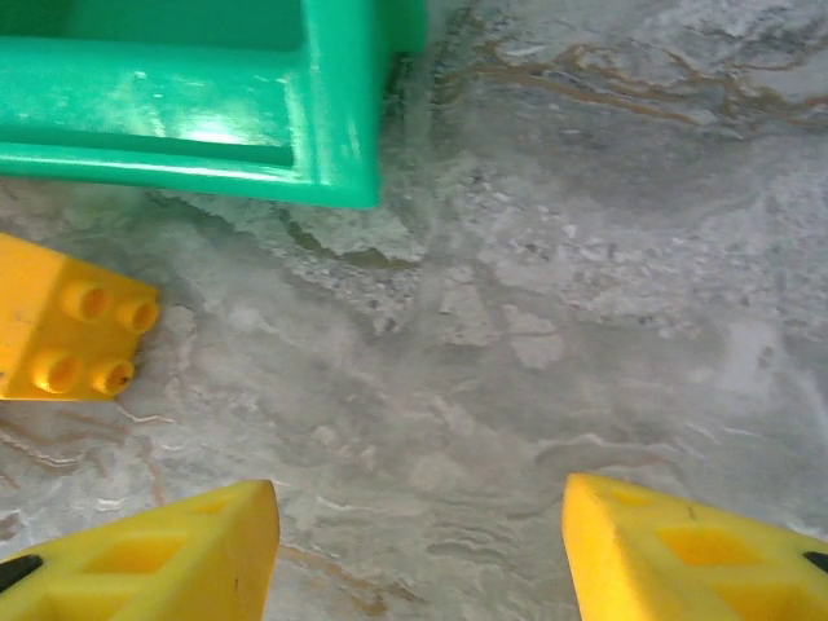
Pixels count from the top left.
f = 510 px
[request] Operator check: the yellow lego located at (75, 317) left or right of TCP?
[reply] left
[request] Operator check: the green container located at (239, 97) left or right of TCP?
[reply] left
